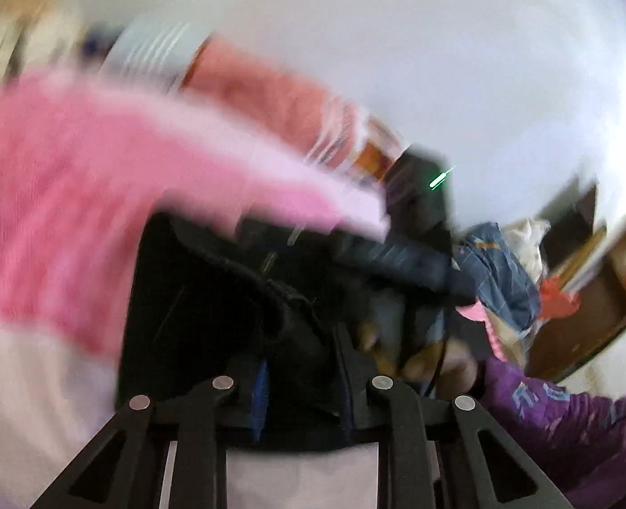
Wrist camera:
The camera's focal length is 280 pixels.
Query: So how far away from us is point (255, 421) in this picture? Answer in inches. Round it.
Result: 3
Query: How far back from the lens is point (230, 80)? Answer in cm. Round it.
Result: 40
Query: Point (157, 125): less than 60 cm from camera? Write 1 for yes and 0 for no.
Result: 1
